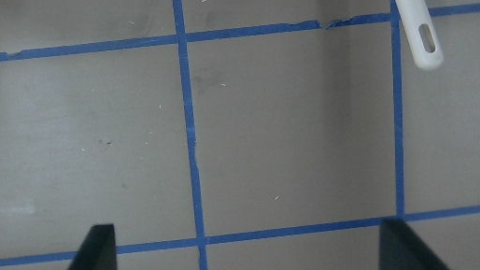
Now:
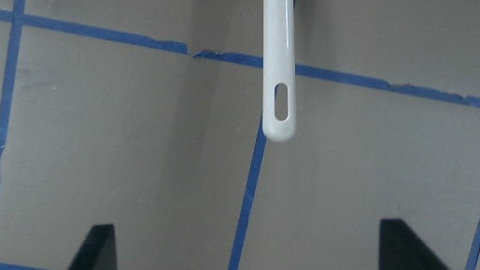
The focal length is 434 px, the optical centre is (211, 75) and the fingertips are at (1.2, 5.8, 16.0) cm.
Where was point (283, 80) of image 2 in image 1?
[423, 21]
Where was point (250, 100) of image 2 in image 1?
[380, 49]
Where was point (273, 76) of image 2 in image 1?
[414, 20]
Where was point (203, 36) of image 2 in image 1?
[329, 10]
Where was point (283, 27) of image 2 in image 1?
out of view
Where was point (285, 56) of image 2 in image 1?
[418, 3]
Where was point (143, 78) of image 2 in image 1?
[290, 57]
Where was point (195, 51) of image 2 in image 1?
[327, 24]
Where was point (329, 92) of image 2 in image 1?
[442, 24]
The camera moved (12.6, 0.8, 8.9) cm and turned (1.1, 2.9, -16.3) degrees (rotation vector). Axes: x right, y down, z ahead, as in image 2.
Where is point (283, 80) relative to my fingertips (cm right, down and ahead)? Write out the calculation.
In image 1: (423, 21)
Lens distortion: small
Corrected for the turn = (423, 21) rotated by (-1.1, -2.9, 16.3) degrees = (402, 88)
Disparity in x = 402 − 283 = 119 px
Pixels from centre = 402 − 211 = 191 px
Depth = (focal length × move right − pixels from centre × move ahead) / disparity = (434 × 12.6 − 191 × 8.9) / 119 = (5468.4 − 1699.9) / 119 = 3768.5 / 119 = 31.7 cm
Right of the camera = (x − centre x) × depth / focal length = (283 − 211) × 31.7 / 434 = 5.3 cm
Down from the camera = (y − centre y) × depth / focal length = (80 − 75) × 31.7 / 434 = 0.4 cm
Offset = (right, down, depth) − fingertips = (5.3, 0.4, 31.7) − (1.2, 5.8, 16.0) = (4.1, -5.4, 15.7) cm
Between the fingers? no
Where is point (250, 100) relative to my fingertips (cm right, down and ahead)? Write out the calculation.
In image 1: (380, 49)
Lens distortion: small
Corrected for the turn = (380, 49) rotated by (-1.1, -2.9, 16.3) degrees = (355, 102)
Disparity in x = 355 − 250 = 105 px
Pixels from centre = 355 − 211 = 144 px
Depth = (focal length × move right − pixels from centre × move ahead) / disparity = (434 × 12.6 − 144 × 8.9) / 105 = (5468.4 − 1281.6) / 105 = 4186.8 / 105 = 39.9 cm
Right of the camera = (x − centre x) × depth / focal length = (250 − 211) × 39.9 / 434 = 3.6 cm
Down from the camera = (y − centre y) × depth / focal length = (100 − 75) × 39.9 / 434 = 2.3 cm
Offset = (right, down, depth) − fingertips = (3.6, 2.3, 39.9) − (1.2, 5.8, 16.0) = (2.4, -3.5, 23.9) cm
Between the fingers? no
